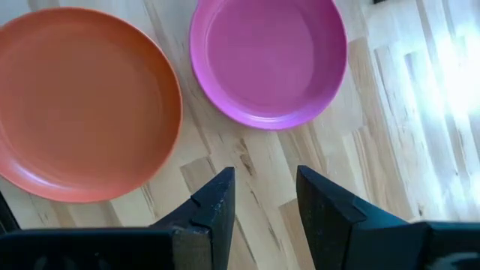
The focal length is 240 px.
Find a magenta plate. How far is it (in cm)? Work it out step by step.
Position in the image: (268, 61)
Opposite edges: (192, 64), (346, 64)
Span in the image = 346 - 192 = 154 px
Real span ~ 19.2 cm
Depth = focal length * real span / span in the image = 240 * 19.2 / 154 = 29.9 cm
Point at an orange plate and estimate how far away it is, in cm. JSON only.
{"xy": [79, 101], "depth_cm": 26.9}
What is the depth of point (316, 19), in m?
0.313
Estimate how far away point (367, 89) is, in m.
0.349
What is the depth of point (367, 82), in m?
0.348
